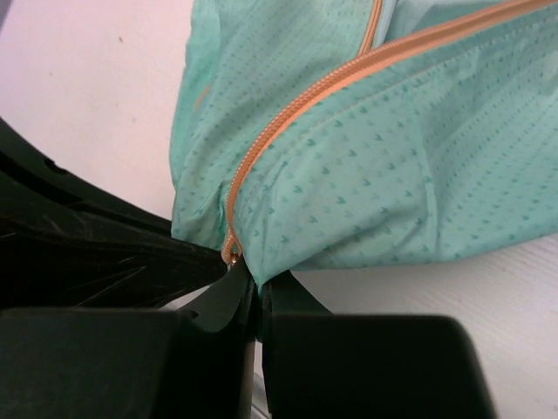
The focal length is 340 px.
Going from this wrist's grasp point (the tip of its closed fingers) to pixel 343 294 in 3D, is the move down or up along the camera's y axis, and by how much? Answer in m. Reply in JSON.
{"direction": "down", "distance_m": 0.044}

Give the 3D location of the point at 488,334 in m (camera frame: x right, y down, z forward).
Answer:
(0.135, 0.077, 0.218)

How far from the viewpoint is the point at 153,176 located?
0.346 m

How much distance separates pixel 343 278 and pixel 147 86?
0.286 m

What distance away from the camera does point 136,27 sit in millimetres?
382

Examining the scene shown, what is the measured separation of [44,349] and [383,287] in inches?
9.43

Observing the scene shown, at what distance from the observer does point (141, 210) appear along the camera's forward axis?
0.485 feet

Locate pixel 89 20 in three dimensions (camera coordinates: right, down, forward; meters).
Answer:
(-0.235, -0.240, 0.417)

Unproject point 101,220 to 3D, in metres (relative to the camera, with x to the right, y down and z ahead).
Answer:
(-0.066, 0.002, 0.126)

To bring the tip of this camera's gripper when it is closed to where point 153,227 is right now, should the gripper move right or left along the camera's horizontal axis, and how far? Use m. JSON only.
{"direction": "left", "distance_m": 0.048}

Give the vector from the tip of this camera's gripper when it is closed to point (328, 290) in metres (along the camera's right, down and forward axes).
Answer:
(0.044, 0.041, 0.113)

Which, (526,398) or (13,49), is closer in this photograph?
(526,398)

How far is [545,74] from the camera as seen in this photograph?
0.205m

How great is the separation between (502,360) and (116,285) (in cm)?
22.9

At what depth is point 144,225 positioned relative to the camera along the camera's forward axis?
0.471 ft

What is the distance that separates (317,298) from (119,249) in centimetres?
17.2

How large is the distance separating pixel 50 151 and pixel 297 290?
0.446m

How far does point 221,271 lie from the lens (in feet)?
0.535

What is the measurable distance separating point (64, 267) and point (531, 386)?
261mm

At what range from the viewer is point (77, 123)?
15.93 inches

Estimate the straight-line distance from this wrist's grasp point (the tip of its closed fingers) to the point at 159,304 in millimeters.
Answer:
55

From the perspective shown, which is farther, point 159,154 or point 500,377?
point 159,154

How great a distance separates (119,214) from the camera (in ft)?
0.449

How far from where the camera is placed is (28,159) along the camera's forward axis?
11.6 centimetres

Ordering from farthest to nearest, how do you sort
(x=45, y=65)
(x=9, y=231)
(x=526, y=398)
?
1. (x=45, y=65)
2. (x=526, y=398)
3. (x=9, y=231)

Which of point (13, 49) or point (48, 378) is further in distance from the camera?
point (13, 49)

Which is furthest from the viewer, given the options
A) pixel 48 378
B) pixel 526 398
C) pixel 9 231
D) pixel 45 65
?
pixel 45 65
